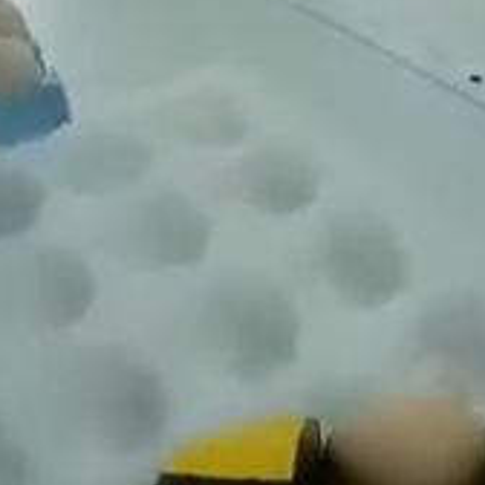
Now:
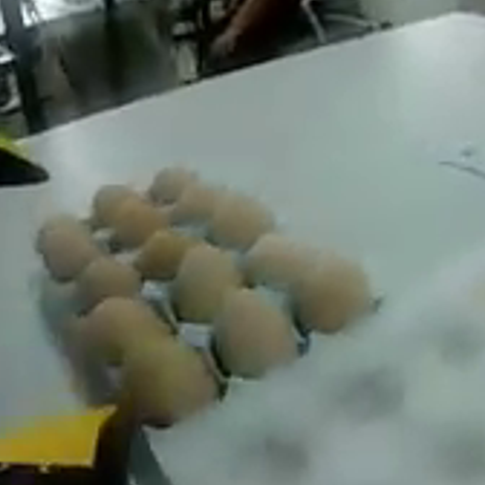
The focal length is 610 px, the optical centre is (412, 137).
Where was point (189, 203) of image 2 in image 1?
out of view
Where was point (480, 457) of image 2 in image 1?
[61, 301]
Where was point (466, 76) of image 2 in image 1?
out of view
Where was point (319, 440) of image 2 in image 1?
out of view
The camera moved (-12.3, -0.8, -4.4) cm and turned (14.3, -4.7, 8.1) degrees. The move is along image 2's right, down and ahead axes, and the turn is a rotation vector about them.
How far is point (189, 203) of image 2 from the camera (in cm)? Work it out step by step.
Same point in image 1: out of view, so can't triangulate
Depth by eye: about 38.9 cm
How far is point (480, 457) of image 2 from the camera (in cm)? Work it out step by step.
Same point in image 1: (61, 301)
Lens distortion: too large to triangulate
Depth by eye: about 21.4 cm
